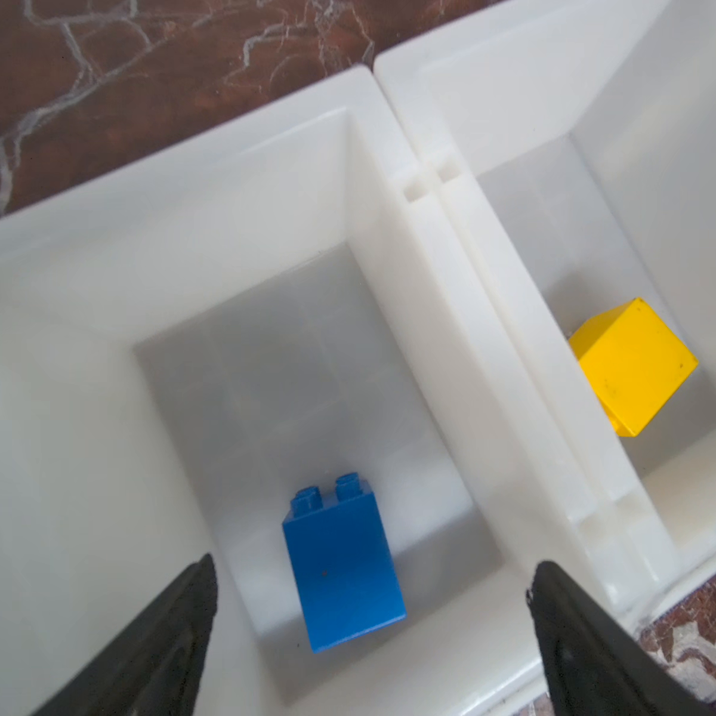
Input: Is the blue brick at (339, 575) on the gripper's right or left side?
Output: Left.
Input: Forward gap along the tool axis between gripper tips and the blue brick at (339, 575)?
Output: Around 2 cm.
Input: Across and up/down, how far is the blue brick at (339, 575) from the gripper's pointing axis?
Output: 1 cm left / 3 cm down.
